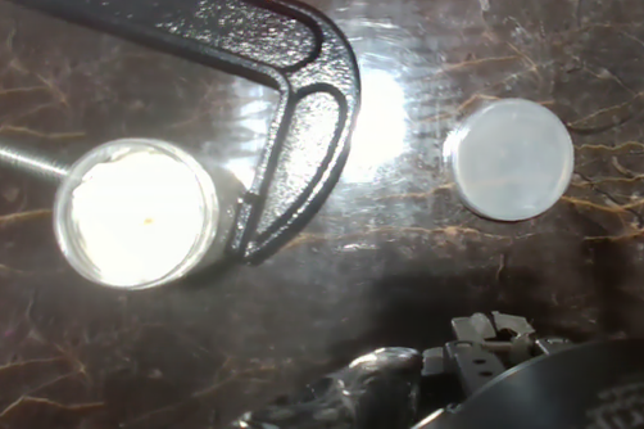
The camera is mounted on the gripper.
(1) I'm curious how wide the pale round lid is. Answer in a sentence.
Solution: To grasp the pale round lid, the gripper must open about 0.06 m.
